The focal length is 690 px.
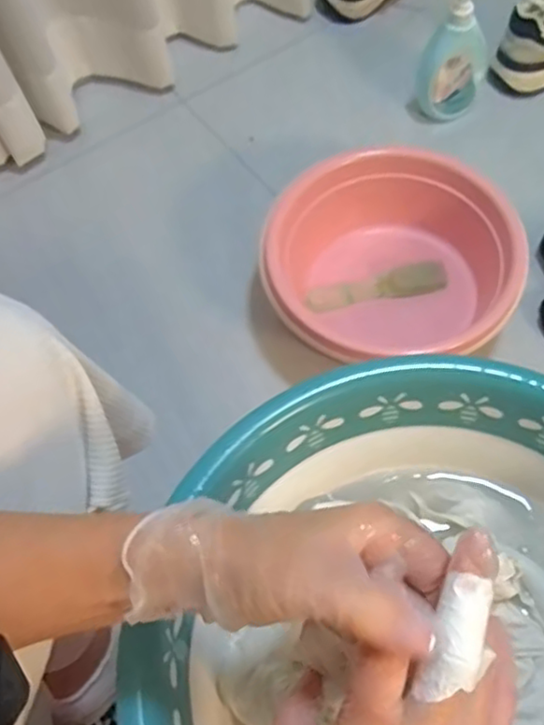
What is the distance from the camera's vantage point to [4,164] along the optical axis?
1.087 meters

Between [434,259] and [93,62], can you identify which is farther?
[93,62]

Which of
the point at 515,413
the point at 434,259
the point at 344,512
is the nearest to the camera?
the point at 344,512

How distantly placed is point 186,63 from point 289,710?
110.4 cm

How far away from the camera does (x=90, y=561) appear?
285 mm

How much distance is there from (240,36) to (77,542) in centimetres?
109.5

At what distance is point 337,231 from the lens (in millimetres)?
922

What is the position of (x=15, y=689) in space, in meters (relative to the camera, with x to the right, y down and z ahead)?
(-0.098, 0.128, 0.268)

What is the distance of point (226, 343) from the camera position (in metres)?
0.954

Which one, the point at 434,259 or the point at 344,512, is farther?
the point at 434,259

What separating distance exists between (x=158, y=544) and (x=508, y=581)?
287 mm

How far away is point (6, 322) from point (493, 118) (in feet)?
3.118

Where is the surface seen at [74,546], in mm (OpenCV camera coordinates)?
(-79, 77, 286)

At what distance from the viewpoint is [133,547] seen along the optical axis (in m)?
0.281

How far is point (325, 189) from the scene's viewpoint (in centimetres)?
89.4

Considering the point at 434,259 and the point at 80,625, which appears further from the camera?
the point at 434,259

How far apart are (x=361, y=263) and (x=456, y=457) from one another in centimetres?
46.3

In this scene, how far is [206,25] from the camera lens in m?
1.188

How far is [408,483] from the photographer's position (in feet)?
1.681

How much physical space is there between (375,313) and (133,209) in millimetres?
390

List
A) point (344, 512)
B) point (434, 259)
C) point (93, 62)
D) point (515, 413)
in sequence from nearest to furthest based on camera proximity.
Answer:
point (344, 512), point (515, 413), point (434, 259), point (93, 62)

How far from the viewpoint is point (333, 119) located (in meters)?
1.135

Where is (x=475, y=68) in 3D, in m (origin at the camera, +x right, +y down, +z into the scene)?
(0.308, -0.428, 1.049)
